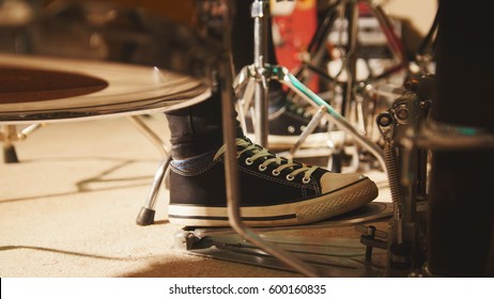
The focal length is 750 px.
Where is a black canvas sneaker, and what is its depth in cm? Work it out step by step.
Location: (264, 191)
Opposite edges: (170, 191), (375, 189)
Size in pixels = √((375 − 170)² + (191 − 189)²) = 205 px
True size ≈ 28.0 cm
Depth = focal length × true size ÷ size in pixels = 750 × 28.0 ÷ 205 = 102.4 cm
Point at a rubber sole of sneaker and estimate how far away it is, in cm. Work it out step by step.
Location: (279, 210)
Opposite edges: (170, 221), (375, 195)
Size in pixels = √((375 − 170)² + (221 − 195)²) = 207 px
True size ≈ 27.9 cm
Depth = focal length × true size ÷ size in pixels = 750 × 27.9 ÷ 207 = 101.1 cm
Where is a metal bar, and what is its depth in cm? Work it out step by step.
Location: (329, 110)
Opposite edges: (271, 66), (385, 163)
Size in pixels = √((385 − 271)² + (163 − 66)²) = 150 px
True size ≈ 26.2 cm
Depth = focal length × true size ÷ size in pixels = 750 × 26.2 ÷ 150 = 131.0 cm
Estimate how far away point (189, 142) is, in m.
1.05
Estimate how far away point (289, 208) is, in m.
1.02
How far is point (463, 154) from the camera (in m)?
0.83
